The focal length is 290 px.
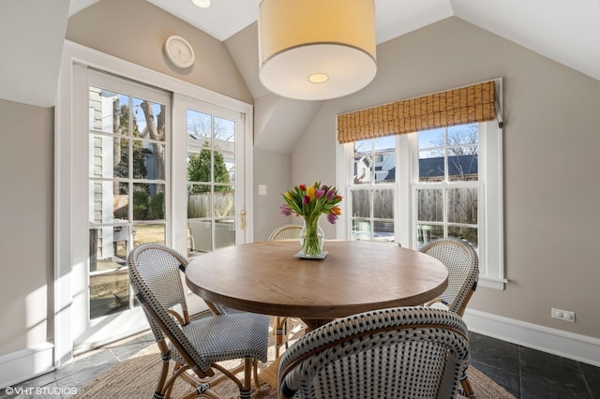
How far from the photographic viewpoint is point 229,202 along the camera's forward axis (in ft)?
10.5

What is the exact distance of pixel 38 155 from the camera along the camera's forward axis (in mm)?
1907

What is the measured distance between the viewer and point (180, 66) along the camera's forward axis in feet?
8.73

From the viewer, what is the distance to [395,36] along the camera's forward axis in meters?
2.89

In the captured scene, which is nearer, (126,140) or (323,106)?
(126,140)

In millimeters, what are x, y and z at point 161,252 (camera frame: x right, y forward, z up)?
(-765, 1587, -293)

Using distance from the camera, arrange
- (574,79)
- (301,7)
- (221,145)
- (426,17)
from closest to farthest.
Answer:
(301,7) < (574,79) < (426,17) < (221,145)

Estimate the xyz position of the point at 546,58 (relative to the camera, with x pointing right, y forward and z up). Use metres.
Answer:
(1.83, 2.14, 1.05)

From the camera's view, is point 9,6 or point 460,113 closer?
point 9,6

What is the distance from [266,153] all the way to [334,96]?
77.0 inches

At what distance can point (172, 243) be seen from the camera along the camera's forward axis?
269cm

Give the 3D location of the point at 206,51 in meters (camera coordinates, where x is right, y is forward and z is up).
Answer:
(-0.94, 2.89, 1.49)

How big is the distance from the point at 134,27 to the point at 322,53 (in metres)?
1.93

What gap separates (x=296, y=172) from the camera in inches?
149

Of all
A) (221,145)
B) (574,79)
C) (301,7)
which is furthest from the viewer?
(221,145)

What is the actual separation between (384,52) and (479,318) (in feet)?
8.80

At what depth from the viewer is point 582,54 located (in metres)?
1.83

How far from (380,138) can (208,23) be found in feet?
6.74

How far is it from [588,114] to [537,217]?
785mm

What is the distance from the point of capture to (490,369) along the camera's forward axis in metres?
1.96

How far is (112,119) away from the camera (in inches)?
92.0

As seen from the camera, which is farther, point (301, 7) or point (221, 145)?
point (221, 145)

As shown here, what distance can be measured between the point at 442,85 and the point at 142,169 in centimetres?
280
